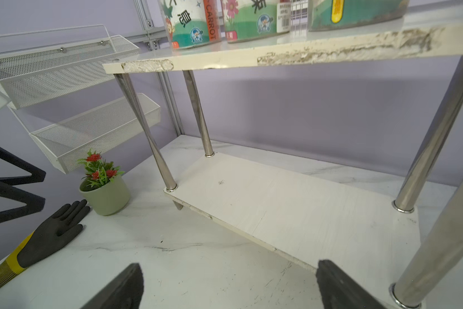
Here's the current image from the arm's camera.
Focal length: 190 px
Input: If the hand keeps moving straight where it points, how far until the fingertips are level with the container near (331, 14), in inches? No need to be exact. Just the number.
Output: 5
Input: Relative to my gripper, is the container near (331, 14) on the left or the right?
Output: right
